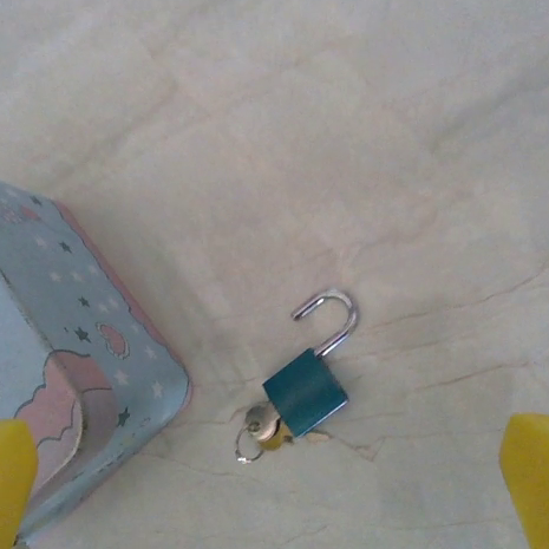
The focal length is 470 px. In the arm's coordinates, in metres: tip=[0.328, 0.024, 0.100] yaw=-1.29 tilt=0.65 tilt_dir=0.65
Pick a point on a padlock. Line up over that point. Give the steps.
Padlock: pixel (306, 391)
Going straight down, the gripper lands at: (326, 391)
Gap right in the picture ~ -0.007 m
Gap up in the picture ~ 0.000 m
Picture right, in the arm's axes = (cos(yaw), sin(yaw)) = (cos(-1.29), sin(-1.29)) = (0.277, -0.961)
Picture up, in the arm's axes = (-sin(yaw), cos(yaw)) = (0.961, 0.277)
Move = gap right * picture right + gap up * picture up = -0.007 * (0.277, -0.961) + 0.000 * (0.961, 0.277) = (-0.002, 0.007) m
Target = tip + move = (0.328, 0.024) + (-0.002, 0.007) = (0.326, 0.031) m
Distance to move = sqrt((-0.002)**2 + 0.007**2) = 0.007 m
Lined up before moving (within 0.02 m)? 0.007 < 0.02, so yes
